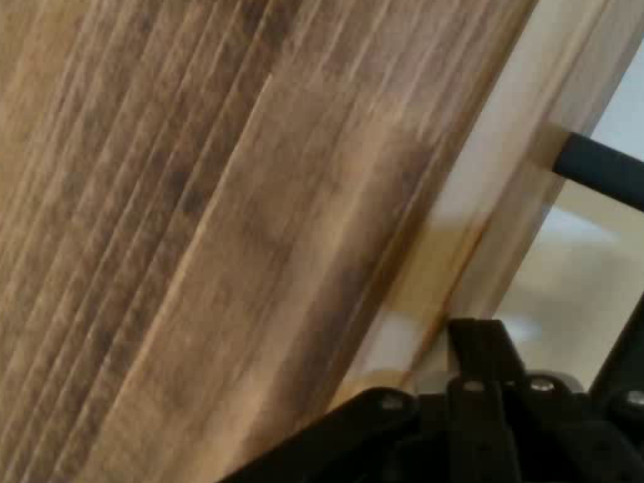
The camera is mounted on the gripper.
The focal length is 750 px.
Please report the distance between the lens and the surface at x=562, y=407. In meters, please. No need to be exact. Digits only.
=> 0.13
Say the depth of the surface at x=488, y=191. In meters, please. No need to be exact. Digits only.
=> 0.19
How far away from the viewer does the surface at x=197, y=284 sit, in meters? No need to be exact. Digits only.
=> 0.19
